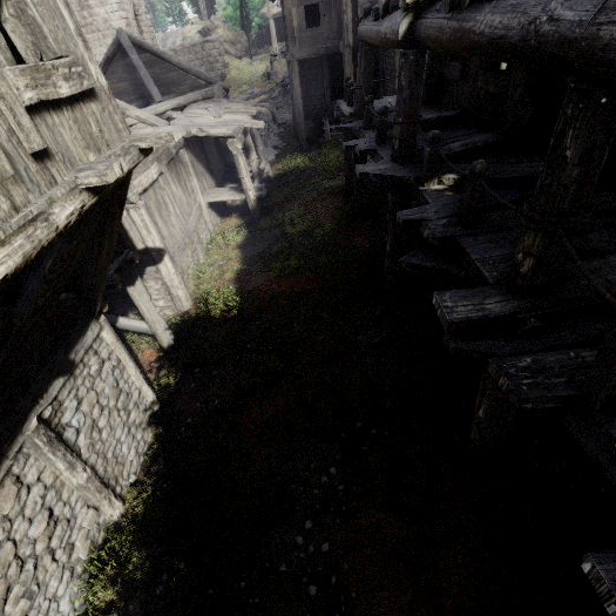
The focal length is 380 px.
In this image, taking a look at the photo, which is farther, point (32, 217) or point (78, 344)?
point (78, 344)

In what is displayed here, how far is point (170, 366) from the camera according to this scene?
33.5ft

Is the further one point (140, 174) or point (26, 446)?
point (140, 174)

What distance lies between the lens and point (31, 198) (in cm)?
316

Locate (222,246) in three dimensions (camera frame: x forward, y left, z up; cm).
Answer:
(1535, 357, 252)

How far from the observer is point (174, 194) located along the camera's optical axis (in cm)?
1312

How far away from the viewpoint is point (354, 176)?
11.9 meters

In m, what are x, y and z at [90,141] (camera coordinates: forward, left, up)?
(4.18, 2.50, 1.91)

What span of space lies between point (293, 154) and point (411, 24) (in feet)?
51.1

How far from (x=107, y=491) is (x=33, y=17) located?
6801 millimetres

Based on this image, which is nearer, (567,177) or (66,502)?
(567,177)

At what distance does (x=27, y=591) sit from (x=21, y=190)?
5.20 metres

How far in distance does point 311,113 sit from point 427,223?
20330 mm

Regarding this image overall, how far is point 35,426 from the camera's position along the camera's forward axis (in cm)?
517

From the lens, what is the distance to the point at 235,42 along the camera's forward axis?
5097cm

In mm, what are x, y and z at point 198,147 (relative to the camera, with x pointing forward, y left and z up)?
(16036, 4771, 6979)

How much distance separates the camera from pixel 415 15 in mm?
5868

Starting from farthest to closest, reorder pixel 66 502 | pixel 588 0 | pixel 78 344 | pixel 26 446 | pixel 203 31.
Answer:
pixel 203 31
pixel 78 344
pixel 66 502
pixel 26 446
pixel 588 0

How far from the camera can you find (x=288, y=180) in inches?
729

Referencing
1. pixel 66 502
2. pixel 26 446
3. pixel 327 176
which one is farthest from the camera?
pixel 327 176

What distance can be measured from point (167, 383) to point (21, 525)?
471cm

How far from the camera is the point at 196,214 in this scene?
1475 centimetres

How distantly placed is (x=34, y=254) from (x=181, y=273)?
9967mm
